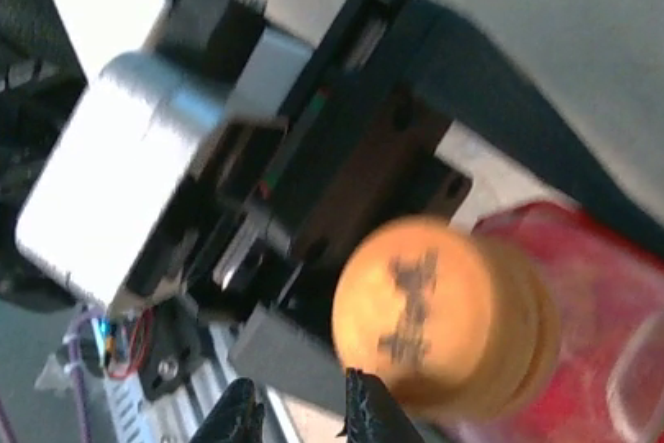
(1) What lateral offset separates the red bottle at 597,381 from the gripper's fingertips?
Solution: It's 2 in right.
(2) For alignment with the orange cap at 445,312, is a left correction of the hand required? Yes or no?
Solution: no
